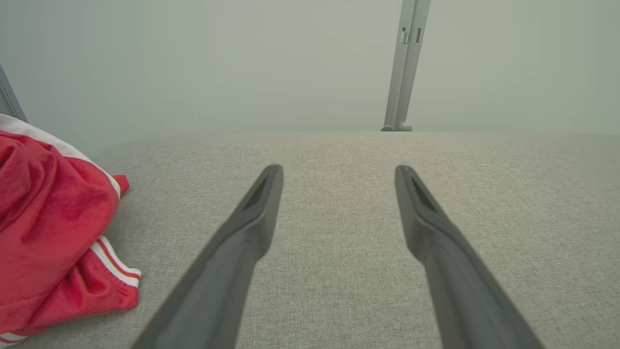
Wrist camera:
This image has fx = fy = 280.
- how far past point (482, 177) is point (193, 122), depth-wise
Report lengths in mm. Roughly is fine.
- 409 mm
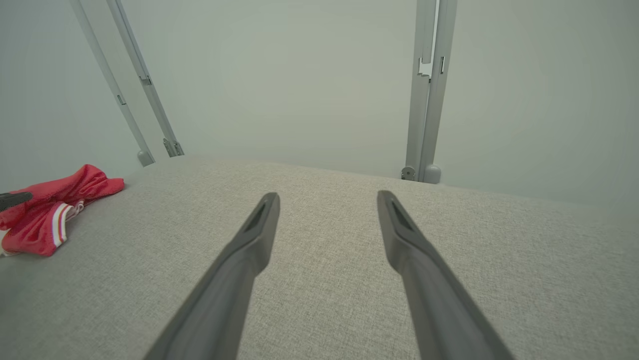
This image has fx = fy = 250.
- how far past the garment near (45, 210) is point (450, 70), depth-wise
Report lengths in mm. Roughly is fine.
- 167 mm
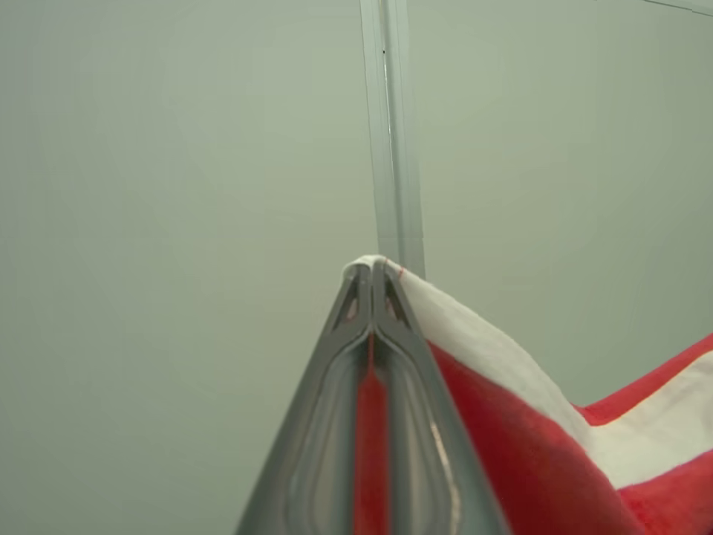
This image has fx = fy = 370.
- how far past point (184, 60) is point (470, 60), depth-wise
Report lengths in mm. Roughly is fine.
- 105 mm
